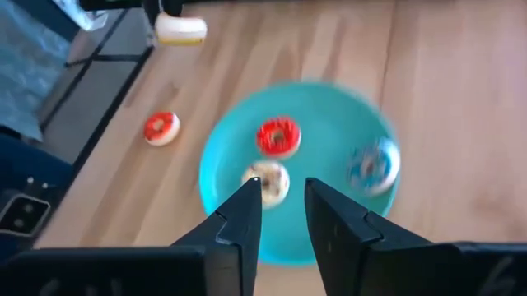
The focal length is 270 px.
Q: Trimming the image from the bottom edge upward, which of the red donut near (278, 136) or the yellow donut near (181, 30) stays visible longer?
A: the yellow donut
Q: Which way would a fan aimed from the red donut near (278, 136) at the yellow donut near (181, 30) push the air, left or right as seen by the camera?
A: left
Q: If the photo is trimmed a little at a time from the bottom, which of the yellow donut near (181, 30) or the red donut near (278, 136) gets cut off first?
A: the red donut
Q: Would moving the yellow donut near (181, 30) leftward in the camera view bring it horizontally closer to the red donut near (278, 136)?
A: no
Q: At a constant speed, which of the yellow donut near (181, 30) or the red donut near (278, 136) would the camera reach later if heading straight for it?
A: the red donut
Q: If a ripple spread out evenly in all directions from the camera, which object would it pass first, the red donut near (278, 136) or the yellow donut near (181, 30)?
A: the yellow donut
